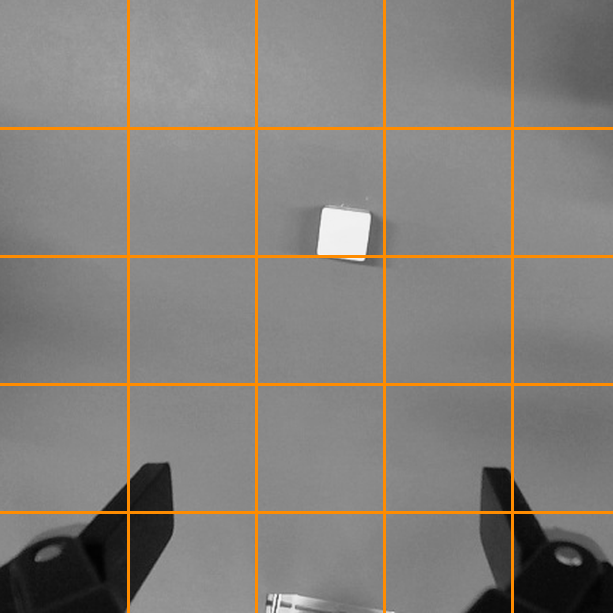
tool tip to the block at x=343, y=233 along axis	38.0 centimeters
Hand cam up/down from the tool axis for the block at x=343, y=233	Up
